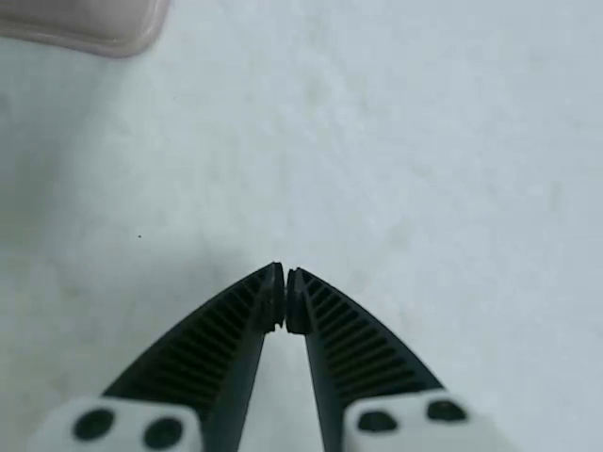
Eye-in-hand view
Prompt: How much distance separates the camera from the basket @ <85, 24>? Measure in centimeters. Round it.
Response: It's 16 cm away.

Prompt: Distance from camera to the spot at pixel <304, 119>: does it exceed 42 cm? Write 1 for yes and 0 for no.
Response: 0

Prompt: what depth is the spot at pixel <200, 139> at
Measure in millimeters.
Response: About 173 mm from the camera.

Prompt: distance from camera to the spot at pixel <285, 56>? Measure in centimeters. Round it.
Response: It's about 17 cm away.

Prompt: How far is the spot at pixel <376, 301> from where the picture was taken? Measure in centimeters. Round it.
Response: Looks like 16 cm.

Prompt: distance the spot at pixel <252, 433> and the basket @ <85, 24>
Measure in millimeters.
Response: That's roughly 167 mm.

